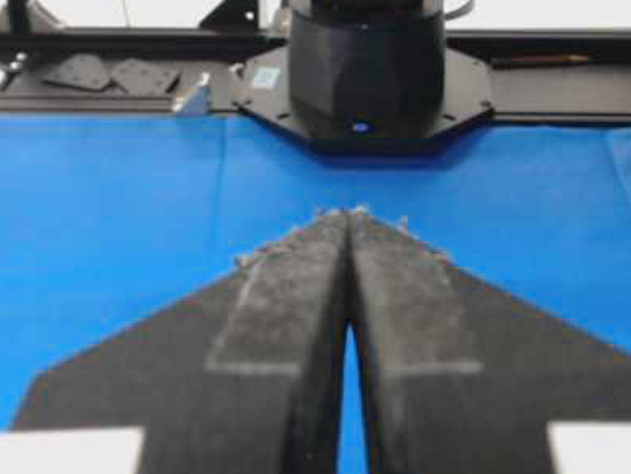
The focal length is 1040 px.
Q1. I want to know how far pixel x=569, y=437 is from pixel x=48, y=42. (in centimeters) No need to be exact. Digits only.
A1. 94

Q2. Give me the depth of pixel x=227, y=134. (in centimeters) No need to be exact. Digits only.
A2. 80

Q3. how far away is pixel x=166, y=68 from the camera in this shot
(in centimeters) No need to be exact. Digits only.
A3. 93

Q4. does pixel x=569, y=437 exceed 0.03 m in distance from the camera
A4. yes

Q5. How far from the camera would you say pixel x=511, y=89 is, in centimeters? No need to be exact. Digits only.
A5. 87

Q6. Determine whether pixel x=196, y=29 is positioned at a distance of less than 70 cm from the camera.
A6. no

